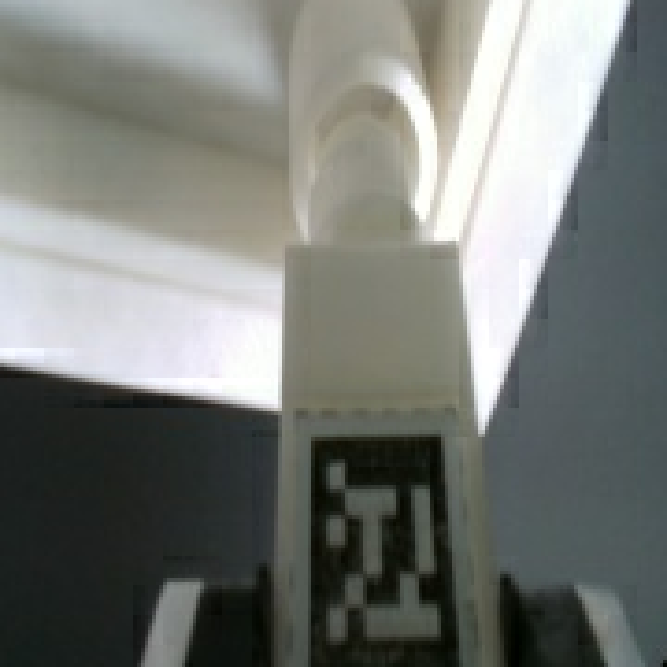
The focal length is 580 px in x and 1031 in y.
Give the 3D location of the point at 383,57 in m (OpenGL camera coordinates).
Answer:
(0.010, 0.032, -0.120)

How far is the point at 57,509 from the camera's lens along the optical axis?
211mm

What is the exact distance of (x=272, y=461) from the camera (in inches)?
8.23

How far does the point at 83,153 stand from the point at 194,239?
0.095 feet

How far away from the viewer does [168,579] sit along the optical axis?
232mm

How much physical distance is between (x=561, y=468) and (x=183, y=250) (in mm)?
155

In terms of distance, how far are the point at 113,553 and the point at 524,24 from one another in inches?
7.10

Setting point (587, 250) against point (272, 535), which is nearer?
point (587, 250)

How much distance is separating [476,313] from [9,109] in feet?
0.381

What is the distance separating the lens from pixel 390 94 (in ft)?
0.409

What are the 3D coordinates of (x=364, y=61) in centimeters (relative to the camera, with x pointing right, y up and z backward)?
(0.6, 3.1, -11.9)

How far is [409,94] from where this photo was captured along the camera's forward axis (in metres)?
0.121

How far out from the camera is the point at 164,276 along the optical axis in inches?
5.38

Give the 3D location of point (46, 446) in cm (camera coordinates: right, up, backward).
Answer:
(-9.5, -2.1, -19.8)

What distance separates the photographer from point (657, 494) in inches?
9.18

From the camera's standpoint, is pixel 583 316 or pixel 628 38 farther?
pixel 583 316

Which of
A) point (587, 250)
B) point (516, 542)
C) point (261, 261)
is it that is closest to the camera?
point (261, 261)

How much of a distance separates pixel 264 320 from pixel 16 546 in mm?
130

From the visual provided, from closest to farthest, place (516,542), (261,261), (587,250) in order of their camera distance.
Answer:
(261,261)
(587,250)
(516,542)

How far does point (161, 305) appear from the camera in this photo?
0.459ft

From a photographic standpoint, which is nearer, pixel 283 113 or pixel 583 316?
pixel 283 113

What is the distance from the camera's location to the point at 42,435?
19.6 cm
